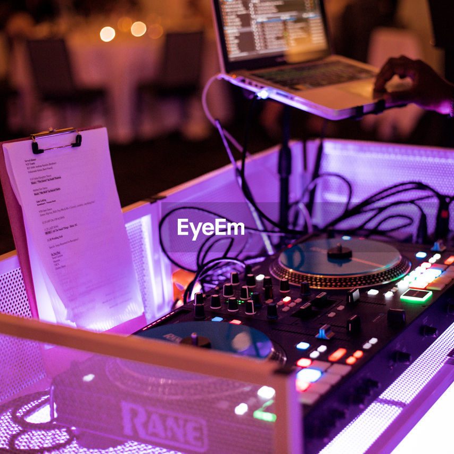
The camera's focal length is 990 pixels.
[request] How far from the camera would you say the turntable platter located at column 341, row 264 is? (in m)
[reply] Around 1.486 metres.
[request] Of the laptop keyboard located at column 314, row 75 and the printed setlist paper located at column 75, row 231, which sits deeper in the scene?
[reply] The laptop keyboard.
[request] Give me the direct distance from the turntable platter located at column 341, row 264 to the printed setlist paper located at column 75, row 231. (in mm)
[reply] Around 397 millimetres.
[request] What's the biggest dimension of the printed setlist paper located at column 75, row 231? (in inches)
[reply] Around 10.8 inches.
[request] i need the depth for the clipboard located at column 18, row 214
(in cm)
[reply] Around 131.9 centimetres.
